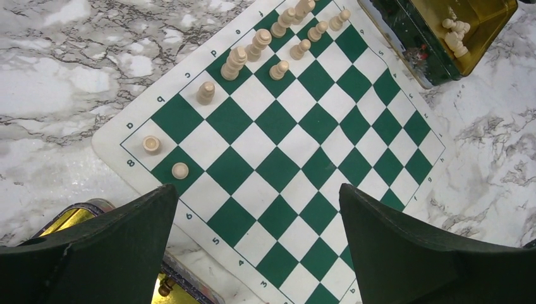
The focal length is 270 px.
Laterally, the pale pawn located at (282, 25) lies away from the gripper tips by 0.021 m right.
Looking through the camera, the board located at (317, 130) is about 0.322 m away.
The side offset from the fingertips to the board works out to 0.064 m right.
